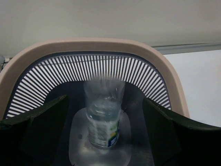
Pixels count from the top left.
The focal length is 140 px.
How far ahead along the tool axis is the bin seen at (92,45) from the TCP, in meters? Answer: 0.102 meters
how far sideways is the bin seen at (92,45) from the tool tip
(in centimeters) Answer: 2.2 centimeters left
